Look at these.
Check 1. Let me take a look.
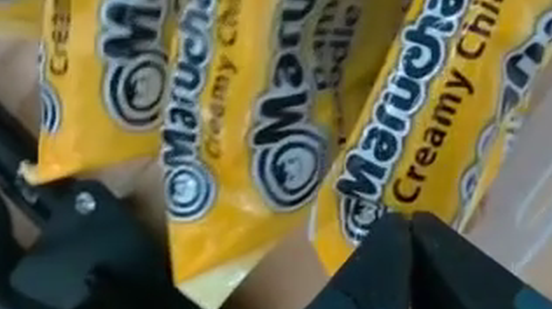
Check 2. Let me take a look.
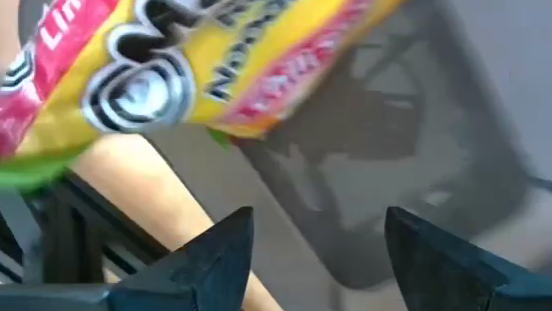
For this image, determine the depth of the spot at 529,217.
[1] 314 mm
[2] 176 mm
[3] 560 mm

2

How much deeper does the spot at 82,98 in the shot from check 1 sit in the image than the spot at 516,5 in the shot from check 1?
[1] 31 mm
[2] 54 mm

2

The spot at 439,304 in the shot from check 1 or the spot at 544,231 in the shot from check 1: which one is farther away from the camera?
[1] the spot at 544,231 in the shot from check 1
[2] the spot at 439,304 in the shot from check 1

1

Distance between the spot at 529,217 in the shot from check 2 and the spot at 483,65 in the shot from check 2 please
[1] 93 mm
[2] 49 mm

1

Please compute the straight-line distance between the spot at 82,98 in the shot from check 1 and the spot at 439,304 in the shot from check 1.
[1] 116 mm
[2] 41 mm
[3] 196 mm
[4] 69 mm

1

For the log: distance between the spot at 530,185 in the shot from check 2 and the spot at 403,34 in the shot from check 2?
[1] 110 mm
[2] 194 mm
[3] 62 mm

1

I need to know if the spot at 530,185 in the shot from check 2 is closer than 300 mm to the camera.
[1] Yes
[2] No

1

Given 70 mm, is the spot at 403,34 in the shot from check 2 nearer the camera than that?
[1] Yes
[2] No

2

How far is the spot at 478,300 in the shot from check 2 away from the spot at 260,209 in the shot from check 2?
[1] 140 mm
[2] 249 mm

1

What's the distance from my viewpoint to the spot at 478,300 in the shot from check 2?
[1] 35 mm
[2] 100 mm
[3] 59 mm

3

